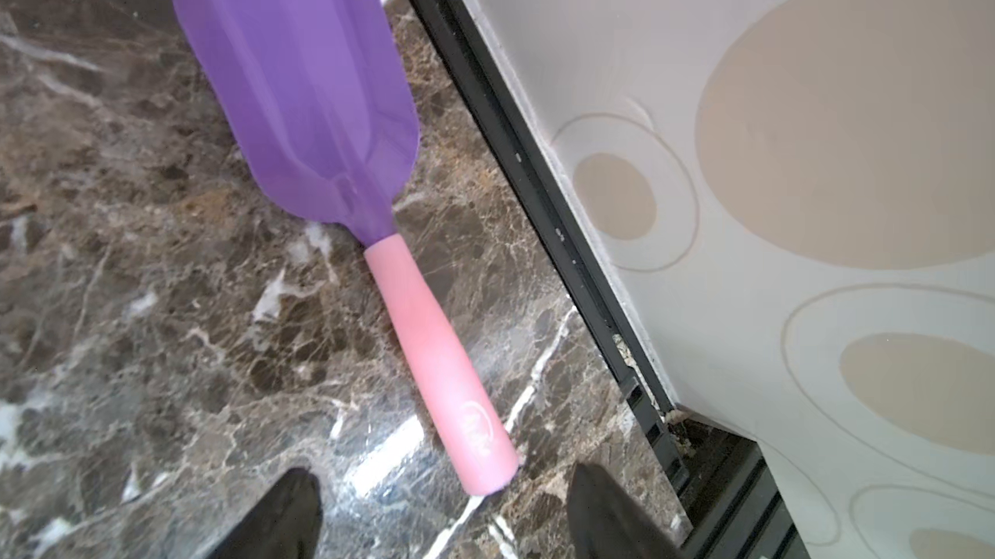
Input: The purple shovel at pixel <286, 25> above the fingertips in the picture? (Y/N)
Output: Y.
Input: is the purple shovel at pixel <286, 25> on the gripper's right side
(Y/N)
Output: N.
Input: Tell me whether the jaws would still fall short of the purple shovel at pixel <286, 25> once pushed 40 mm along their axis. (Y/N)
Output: Y.
